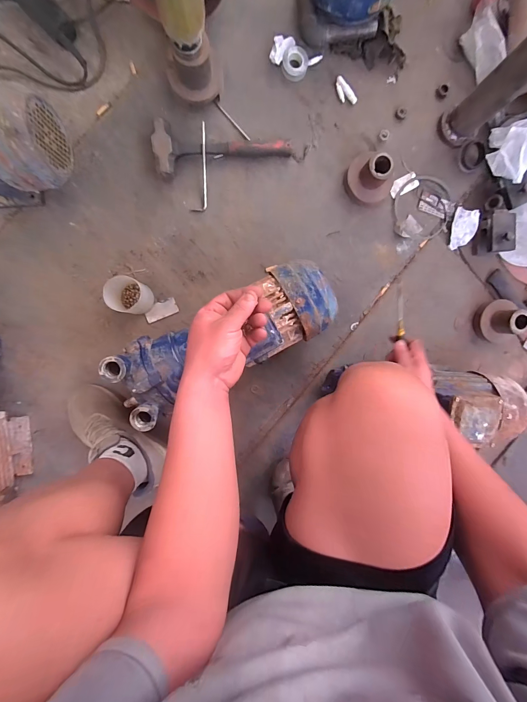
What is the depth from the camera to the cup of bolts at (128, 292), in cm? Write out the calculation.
Edges: (102, 296), (154, 297)
Real size across the line of sight ≈ 11.8 cm
Size in pixels = √((154 - 102)² + (297 - 296)²) = 52 px
Focal length ≈ 290 px
Depth = focal length × real size / size in pixels = 290 × 11.8 / 52 = 65.8 cm
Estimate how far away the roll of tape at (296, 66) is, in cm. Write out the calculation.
Edges: (295, 45), (295, 82)
Real size across the line of sight ≈ 8.8 cm
Size in pixels = 82 - 45 = 37 px
Depth = focal length × real size / size in pixels = 290 × 8.8 / 37 = 69.0 cm
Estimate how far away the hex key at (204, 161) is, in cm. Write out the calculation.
Edges: (205, 122), (193, 213)
Real size across the line of sight ≈ 21.2 cm
Size in pixels = √((205 - 193)² + (213 - 122)²) = 92 px
Depth = focal length × real size / size in pixels = 290 × 21.2 / 92 = 66.8 cm
